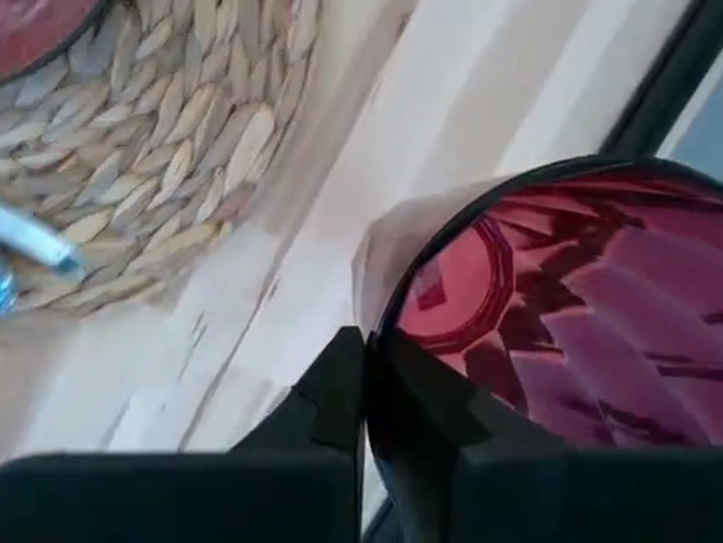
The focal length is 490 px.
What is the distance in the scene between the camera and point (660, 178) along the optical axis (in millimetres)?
110

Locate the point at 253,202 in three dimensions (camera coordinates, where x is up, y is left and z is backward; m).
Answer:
(0.037, 0.059, -0.262)

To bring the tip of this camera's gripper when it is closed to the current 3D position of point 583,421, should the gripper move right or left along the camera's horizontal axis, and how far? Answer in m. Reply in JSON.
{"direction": "right", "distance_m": 0.055}

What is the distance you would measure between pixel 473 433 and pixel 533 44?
26.5 centimetres

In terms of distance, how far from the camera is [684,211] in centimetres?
11.6

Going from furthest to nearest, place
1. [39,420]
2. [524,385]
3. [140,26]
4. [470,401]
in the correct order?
[39,420], [140,26], [524,385], [470,401]

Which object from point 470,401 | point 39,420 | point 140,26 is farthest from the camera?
point 39,420

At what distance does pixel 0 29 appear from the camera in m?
0.200

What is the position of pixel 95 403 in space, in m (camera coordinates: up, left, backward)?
(-0.078, 0.157, -0.276)

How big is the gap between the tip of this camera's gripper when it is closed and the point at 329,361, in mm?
25

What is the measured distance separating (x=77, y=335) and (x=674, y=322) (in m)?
0.274

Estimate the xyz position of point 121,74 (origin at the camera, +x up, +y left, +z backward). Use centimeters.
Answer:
(9.6, 11.7, -22.9)

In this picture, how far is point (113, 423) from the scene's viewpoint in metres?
0.282

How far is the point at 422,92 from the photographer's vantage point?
26.7 cm

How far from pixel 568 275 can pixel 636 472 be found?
109 millimetres

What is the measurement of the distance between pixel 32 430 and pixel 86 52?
0.707 ft

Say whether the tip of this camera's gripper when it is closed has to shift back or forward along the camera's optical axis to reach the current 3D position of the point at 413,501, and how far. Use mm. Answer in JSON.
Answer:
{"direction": "back", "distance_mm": 36}

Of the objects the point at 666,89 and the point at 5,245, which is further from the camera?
the point at 666,89

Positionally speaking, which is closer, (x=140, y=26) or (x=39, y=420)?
(x=140, y=26)

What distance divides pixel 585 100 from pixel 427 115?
92 mm

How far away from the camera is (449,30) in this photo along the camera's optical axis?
0.860 feet

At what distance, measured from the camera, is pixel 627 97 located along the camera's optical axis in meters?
0.289

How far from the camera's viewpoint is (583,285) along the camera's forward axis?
13.6 cm

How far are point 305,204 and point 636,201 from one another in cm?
18.0

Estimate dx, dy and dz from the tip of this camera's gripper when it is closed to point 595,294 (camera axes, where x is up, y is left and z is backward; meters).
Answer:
(0.012, -0.060, -0.025)

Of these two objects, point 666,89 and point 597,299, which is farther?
point 666,89

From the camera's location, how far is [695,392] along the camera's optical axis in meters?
0.121
